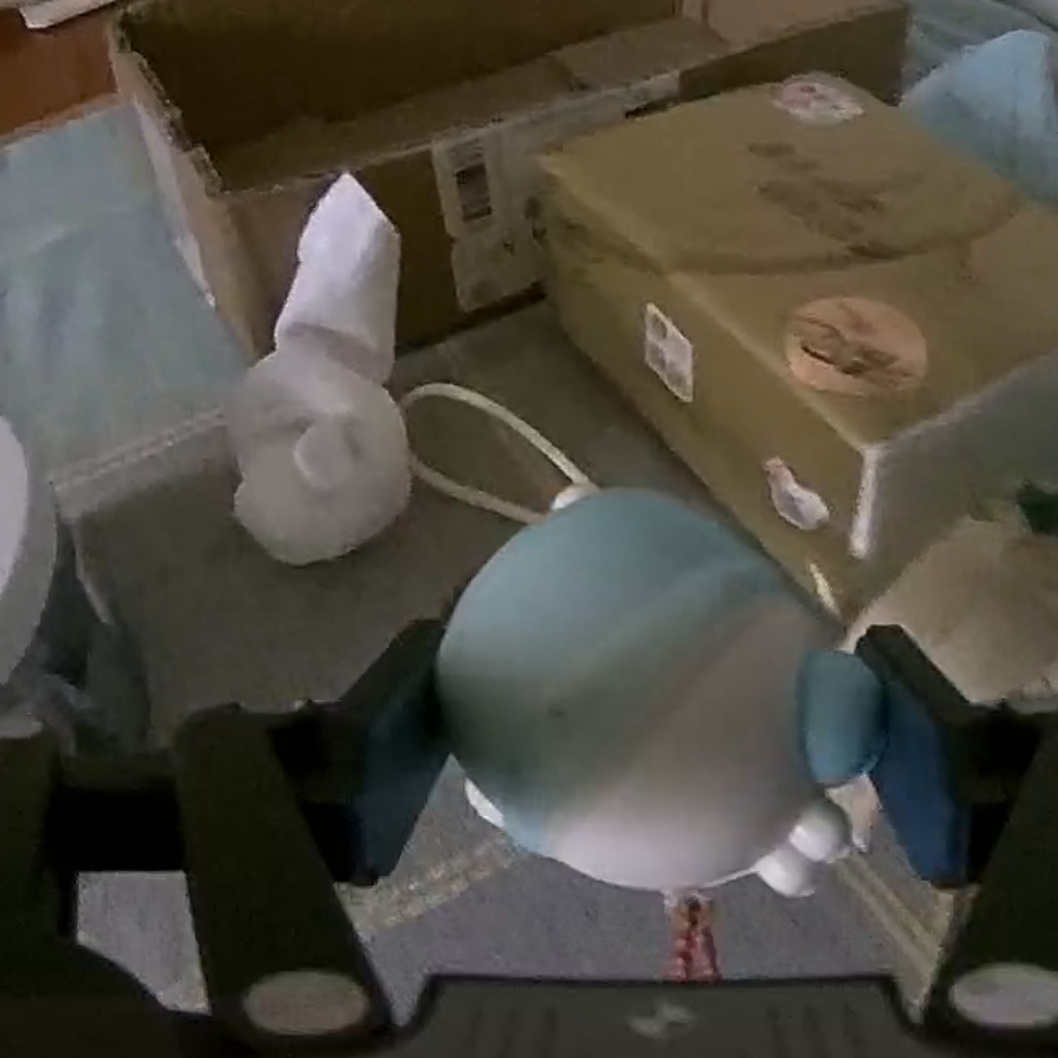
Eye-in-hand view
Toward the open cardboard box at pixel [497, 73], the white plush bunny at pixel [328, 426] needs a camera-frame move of 13mm right, 124mm up and 183mm forward.
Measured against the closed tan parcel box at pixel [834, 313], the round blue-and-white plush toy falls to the left in the image.
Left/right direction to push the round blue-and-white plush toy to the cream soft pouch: right.
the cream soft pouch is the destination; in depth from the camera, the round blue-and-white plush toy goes farther
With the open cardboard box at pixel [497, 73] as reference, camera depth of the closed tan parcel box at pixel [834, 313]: closer.
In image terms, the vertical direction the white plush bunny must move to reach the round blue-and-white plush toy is down.
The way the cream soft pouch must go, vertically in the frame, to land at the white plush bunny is up.
